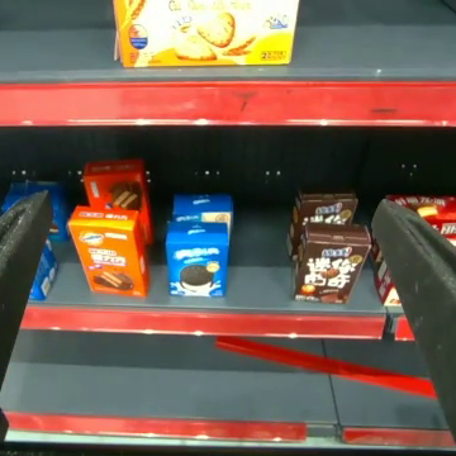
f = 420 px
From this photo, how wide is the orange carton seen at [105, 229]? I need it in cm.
Roughly 10.7 cm
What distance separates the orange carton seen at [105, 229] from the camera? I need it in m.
Roughly 0.624 m
